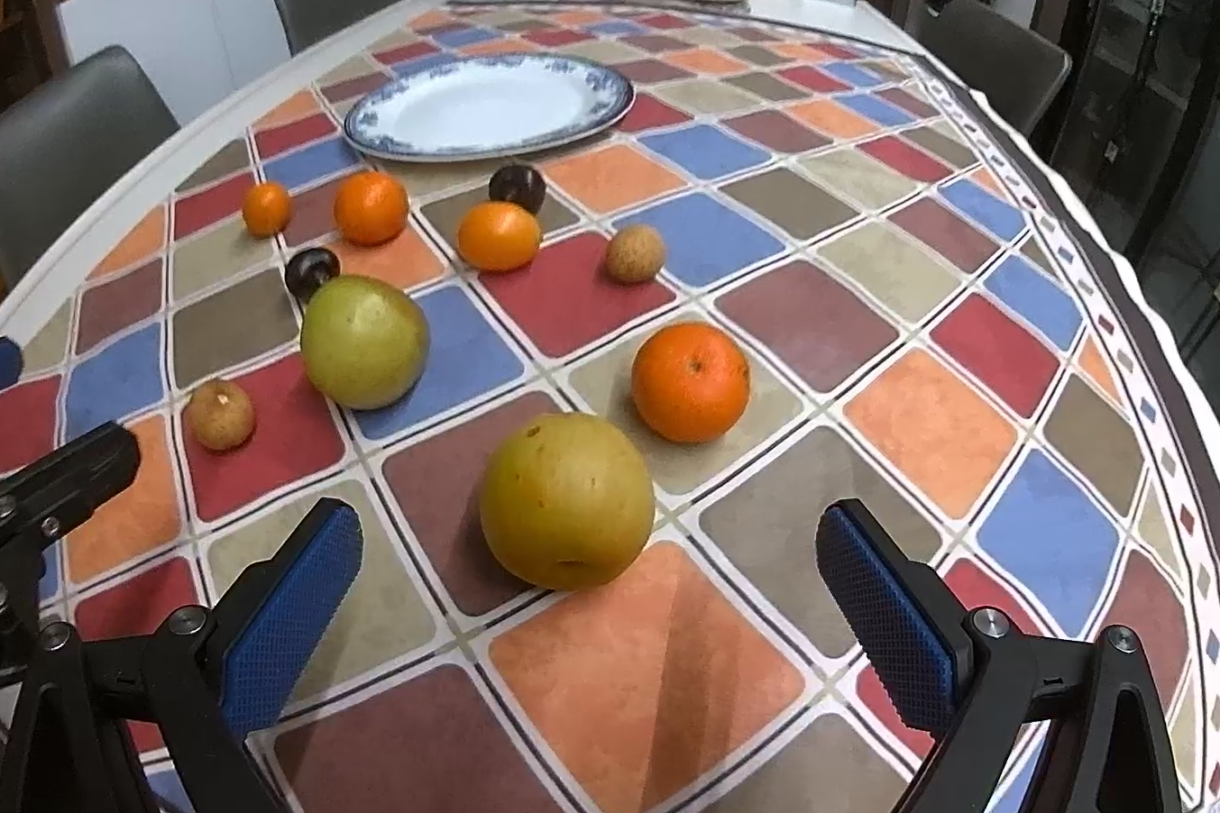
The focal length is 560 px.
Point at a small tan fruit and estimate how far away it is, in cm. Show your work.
Position in the image: (637, 251)
Opposite edges: (606, 254), (665, 254)
Apparent size = 665 - 606 = 59 px
Actual size ≈ 2.6 cm
Distance from the camera = focal length · actual size / apparent size = 560 · 2.6 / 59 = 24.7 cm
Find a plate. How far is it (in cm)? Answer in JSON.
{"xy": [492, 105], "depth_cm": 39.8}
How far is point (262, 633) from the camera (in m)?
0.065
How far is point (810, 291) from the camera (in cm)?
25.0
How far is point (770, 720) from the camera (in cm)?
12.3
